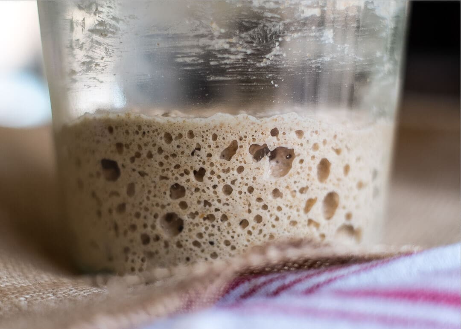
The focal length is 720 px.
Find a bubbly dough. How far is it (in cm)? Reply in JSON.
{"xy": [218, 184], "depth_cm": 17.5}
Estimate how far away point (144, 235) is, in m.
0.183
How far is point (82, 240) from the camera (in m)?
0.198
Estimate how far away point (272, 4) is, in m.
0.169
